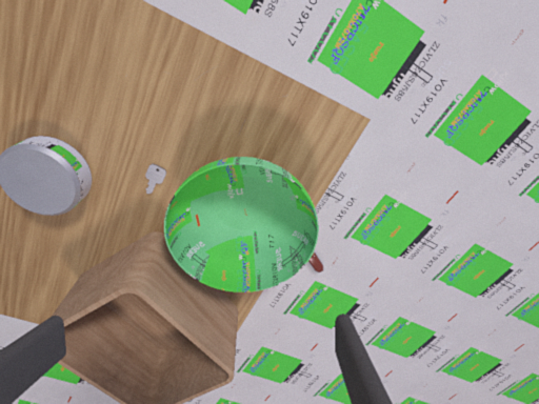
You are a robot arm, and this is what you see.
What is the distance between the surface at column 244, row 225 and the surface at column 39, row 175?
9.1 in
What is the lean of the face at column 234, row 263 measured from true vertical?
32 deg
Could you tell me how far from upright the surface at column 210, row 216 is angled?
56 deg
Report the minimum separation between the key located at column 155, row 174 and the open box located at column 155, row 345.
2.3 in
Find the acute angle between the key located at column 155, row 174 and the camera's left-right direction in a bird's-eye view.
60 deg
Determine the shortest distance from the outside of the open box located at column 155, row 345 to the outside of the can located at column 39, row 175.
3.2 in
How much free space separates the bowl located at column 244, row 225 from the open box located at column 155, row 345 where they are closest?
1.2 in
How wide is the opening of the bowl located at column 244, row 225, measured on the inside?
6.3 in
